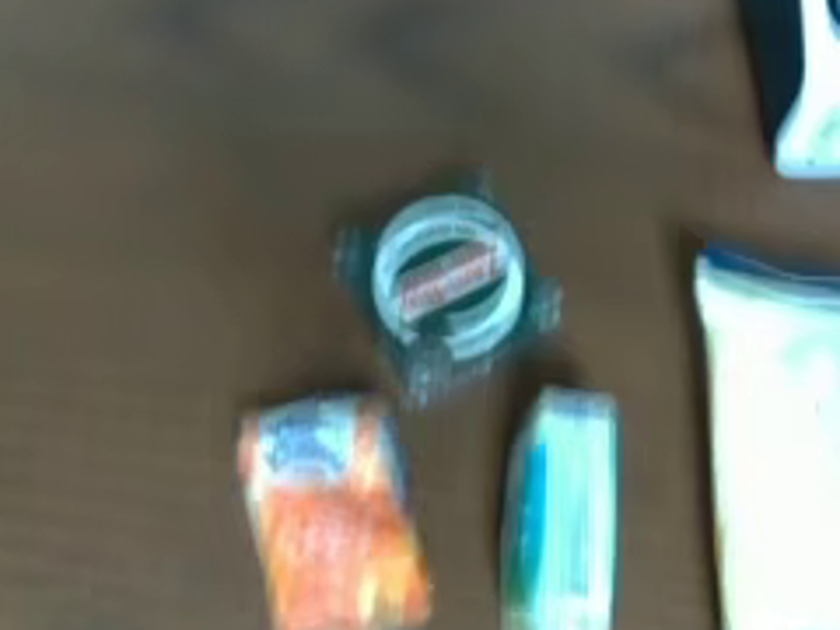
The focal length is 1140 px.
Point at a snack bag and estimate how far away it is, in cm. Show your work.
Location: (323, 470)
Opposite edges: (255, 539), (402, 505)
Span in pixels = √((402 - 255)² + (539 - 505)²) = 151 px
Actual span ≈ 5.0 cm
Distance from the camera = focal length × actual span / span in pixels = 1140 × 5.0 / 151 = 37.7 cm
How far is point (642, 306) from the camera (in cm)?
45.0
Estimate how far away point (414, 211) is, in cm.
42.4
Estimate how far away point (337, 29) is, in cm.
47.5
